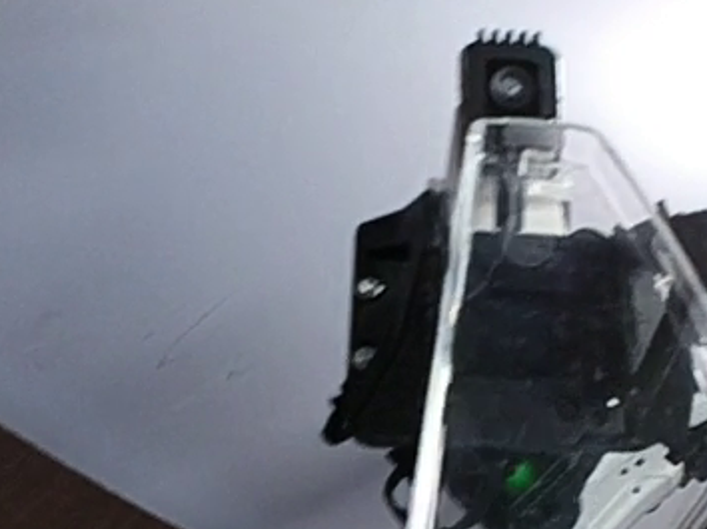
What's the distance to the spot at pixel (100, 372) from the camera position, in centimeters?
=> ~68.3 cm
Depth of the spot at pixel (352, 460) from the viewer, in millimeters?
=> ~678 mm
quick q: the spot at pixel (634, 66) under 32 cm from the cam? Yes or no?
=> no
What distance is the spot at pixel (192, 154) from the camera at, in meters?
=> ~0.658 m
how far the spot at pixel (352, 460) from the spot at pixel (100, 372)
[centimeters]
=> ~28.7 cm
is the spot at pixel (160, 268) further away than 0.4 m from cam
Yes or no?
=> yes
